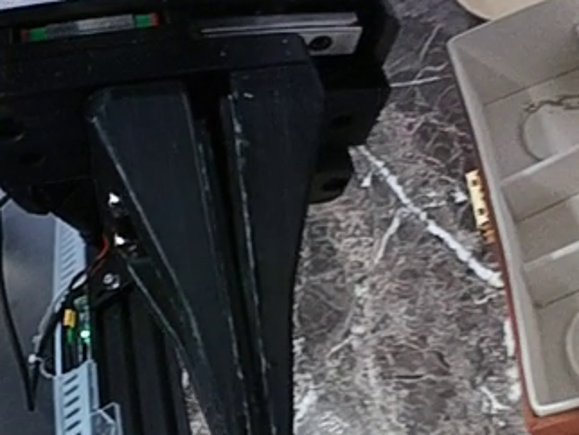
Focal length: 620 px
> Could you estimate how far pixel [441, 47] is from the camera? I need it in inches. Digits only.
17.4
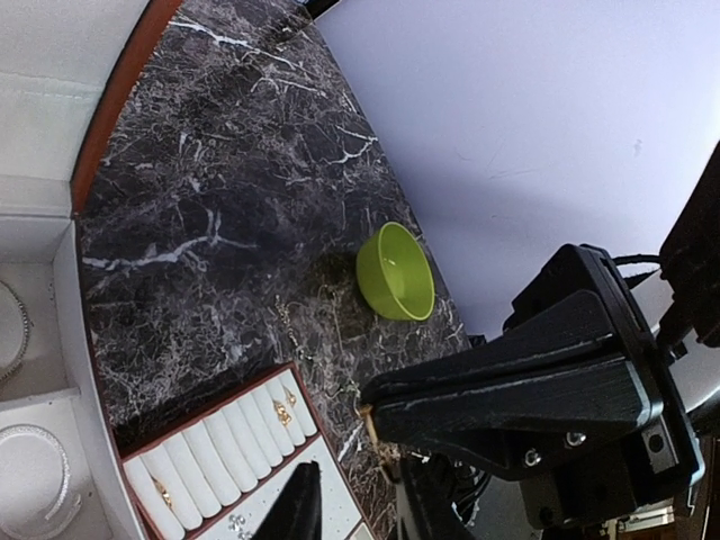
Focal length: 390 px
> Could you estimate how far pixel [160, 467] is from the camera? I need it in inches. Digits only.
7.0
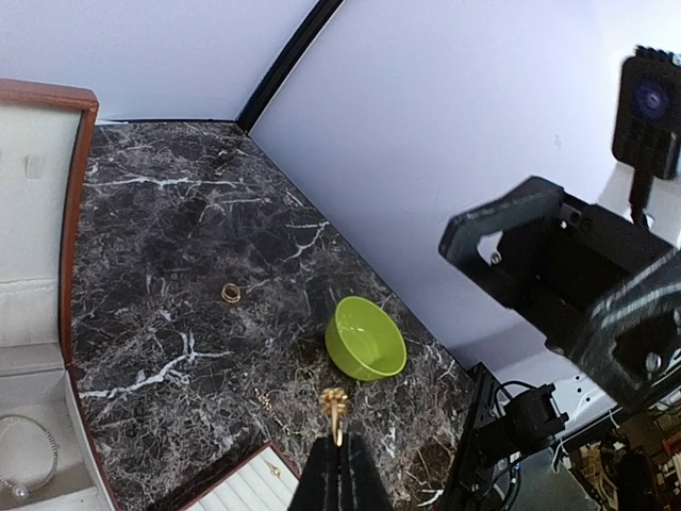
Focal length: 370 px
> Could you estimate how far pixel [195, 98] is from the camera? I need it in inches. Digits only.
24.1
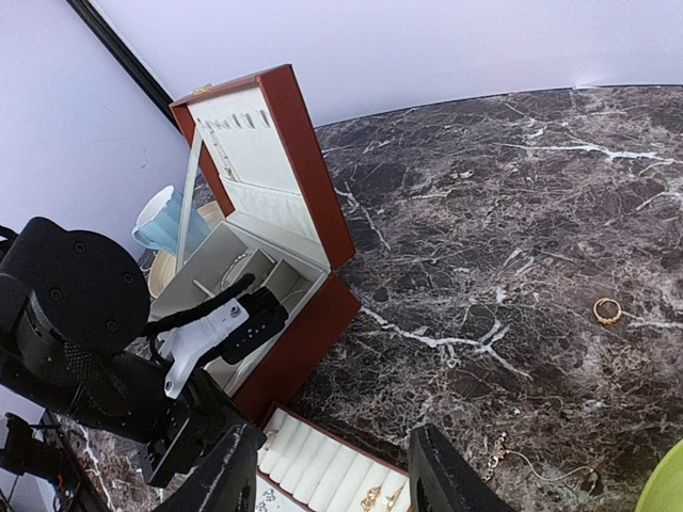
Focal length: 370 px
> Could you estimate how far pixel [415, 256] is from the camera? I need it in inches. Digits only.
14.1
